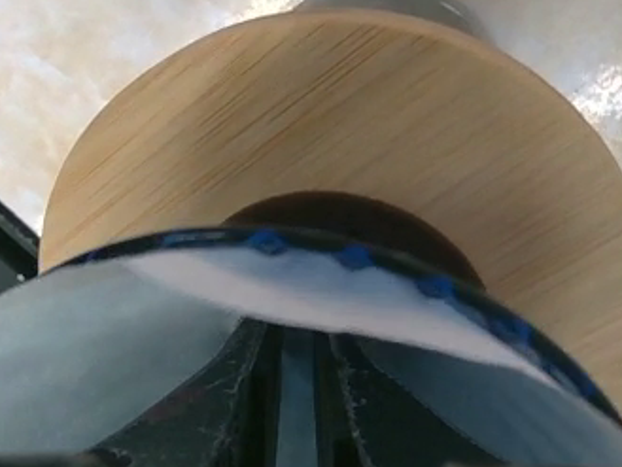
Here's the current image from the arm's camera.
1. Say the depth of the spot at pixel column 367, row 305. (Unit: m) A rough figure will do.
0.10m
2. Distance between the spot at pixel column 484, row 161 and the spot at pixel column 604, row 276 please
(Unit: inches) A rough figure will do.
1in
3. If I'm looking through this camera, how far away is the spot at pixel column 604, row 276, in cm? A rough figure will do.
13cm
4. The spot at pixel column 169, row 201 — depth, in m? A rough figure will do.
0.14m
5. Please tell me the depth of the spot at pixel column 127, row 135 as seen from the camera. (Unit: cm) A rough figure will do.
13cm
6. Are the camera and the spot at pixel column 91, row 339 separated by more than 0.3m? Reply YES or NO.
NO
